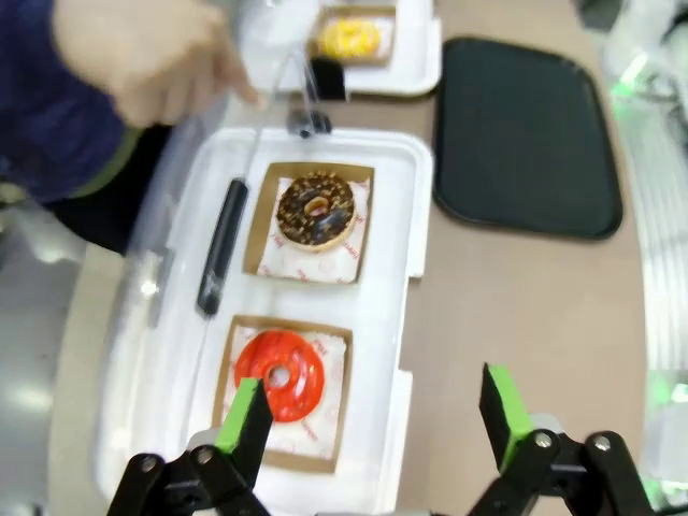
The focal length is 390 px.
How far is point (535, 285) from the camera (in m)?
0.413
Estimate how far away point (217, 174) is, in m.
0.498
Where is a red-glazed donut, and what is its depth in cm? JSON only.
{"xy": [277, 355], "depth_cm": 37.6}
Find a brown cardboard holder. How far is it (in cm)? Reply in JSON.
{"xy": [277, 459], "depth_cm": 36.8}
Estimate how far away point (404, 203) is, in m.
0.450
